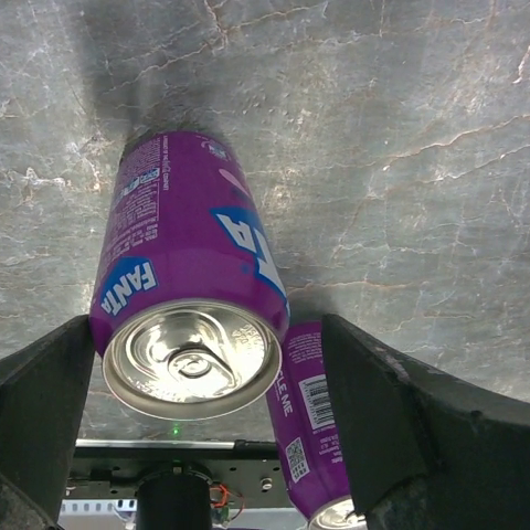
From the fingertips, the distance to the can located at x=188, y=317 comes to 3.1 cm.
